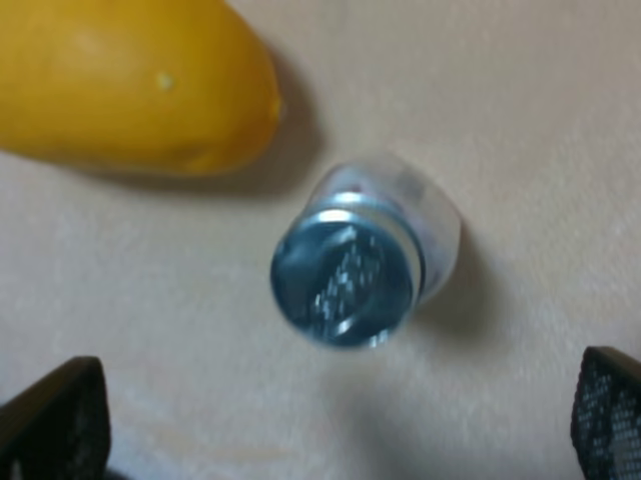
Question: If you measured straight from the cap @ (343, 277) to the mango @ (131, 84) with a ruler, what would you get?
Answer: 7.4 centimetres

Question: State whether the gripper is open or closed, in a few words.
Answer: The gripper is open.

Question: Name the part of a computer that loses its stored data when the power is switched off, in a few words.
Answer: RAM (main memory)

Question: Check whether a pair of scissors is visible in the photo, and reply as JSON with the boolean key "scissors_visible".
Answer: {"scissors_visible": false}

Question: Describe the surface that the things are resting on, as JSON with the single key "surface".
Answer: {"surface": "flat, light beige surface"}

